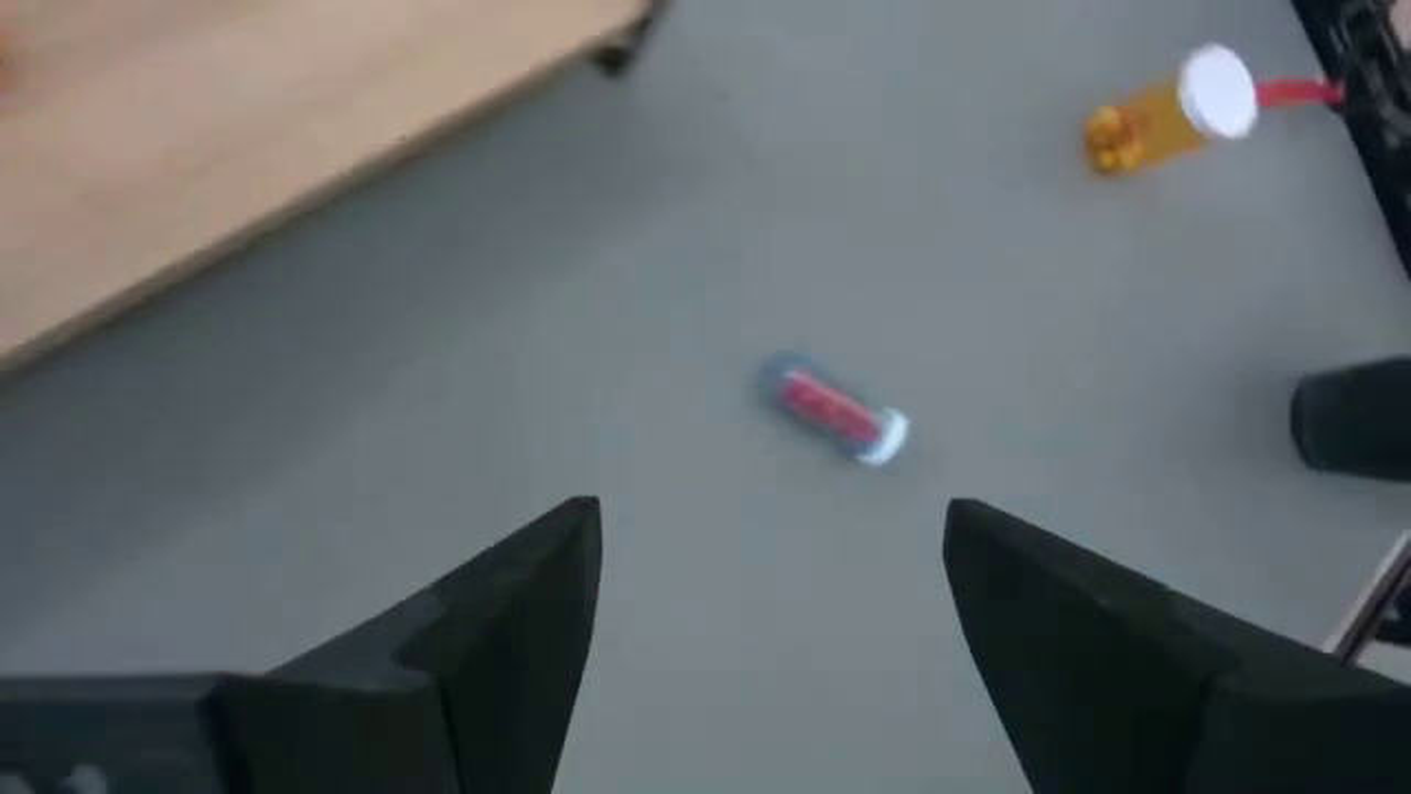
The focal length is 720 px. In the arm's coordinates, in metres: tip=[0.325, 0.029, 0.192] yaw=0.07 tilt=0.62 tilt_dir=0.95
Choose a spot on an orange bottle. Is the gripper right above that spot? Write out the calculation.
Orange bottle: at (1167, 115)
Going straight down, the gripper lands at: (540, 504)
Gap right in the image ≈ 0.290 m
Gap up in the image ≈ 0.191 m
Image right, in the arm's axes = (cos(yaw), sin(yaw)) = (cos(0.07), sin(0.07)) = (0.998, 0.070)
Image up, in the arm's axes = (-sin(yaw), cos(yaw)) = (-0.070, 0.998)
Move = gap right * image right + gap up * image up = 0.290 * (0.998, 0.070) + 0.191 * (-0.070, 0.998) = (0.276, 0.211) m
New position = tip + move = (0.325, 0.029) + (0.276, 0.211) = (0.601, 0.240) m
Distance to move = sqrt(0.276^2 + 0.211^2) = 0.347 m
Lined up (within 0.02 m)? 0.347 >= 0.02, so no
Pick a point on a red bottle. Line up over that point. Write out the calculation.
Red bottle: at (838, 413)
Going straight down, the gripper lands at: (540, 504)
Gap right in the image ≈ 0.123 m
Gap up in the image ≈ 0.038 m
Image right, in the arm's axes = (cos(yaw), sin(yaw)) = (cos(0.07), sin(0.07)) = (0.998, 0.070)
Image up, in the arm's axes = (-sin(yaw), cos(yaw)) = (-0.070, 0.998)
Move = gap right * image right + gap up * image up = 0.123 * (0.998, 0.070) + 0.038 * (-0.070, 0.998) = (0.120, 0.047) m
New position = tip + move = (0.325, 0.029) + (0.120, 0.047) = (0.445, 0.076) m
Distance to move = sqrt(0.120^2 + 0.047^2) = 0.129 m
Lined up before moving (within 0.02 m)? 0.129 >= 0.02, so no
